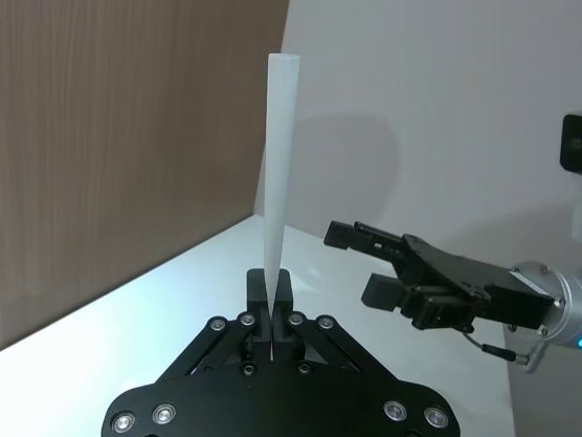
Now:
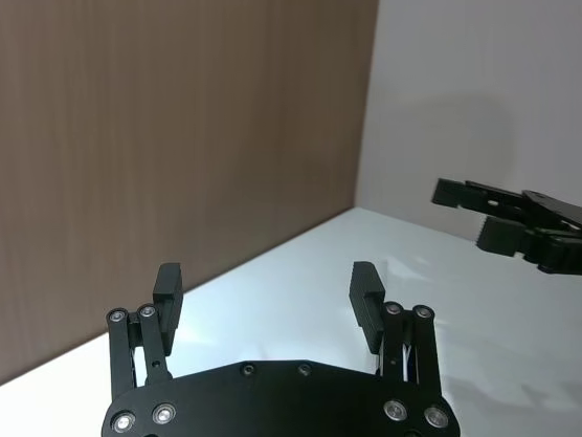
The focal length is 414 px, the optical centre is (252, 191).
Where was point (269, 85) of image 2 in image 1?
[175, 94]
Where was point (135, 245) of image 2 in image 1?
[17, 264]
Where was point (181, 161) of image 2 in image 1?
[75, 173]
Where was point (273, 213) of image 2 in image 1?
[174, 222]
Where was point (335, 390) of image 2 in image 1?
on the gripper
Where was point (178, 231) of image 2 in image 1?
[68, 245]
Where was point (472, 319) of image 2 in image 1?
[355, 330]
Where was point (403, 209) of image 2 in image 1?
[300, 218]
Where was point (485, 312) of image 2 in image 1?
[366, 323]
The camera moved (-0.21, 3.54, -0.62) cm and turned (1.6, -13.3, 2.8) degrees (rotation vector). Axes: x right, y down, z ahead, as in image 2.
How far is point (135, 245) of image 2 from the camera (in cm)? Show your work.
Same point in image 1: (17, 264)
Lens distortion: small
Without the rotation = (17, 264) rotated by (-1.6, 13.3, -2.8) degrees = (134, 277)
Disparity in y = 277 - 245 = 32 px
Pixels from centre = 277 - 191 = 86 px
Depth = (focal length × move down - pixels from centre × move ahead) / disparity = (414 × 3.54 - 86 × (-0.62)) / 32 = (1465.56 - (-53.32)) / 32 = 1518.88 / 32 = 47.5 cm
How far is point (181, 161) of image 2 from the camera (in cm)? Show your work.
Same point in image 1: (75, 173)
Lens distortion: small
Without the rotation = (75, 173) rotated by (-1.6, 13.3, -2.8) degrees = (180, 191)
Disparity in y = 191 - 161 = 30 px
Pixels from centre = 191 - 191 = 0 px
Depth = (focal length × move down - pixels from centre × move ahead) / disparity = (414 × 3.54 - 0 × (-0.62)) / 30 = (1465.56 - 0) / 30 = 1465.56 / 30 = 48.9 cm
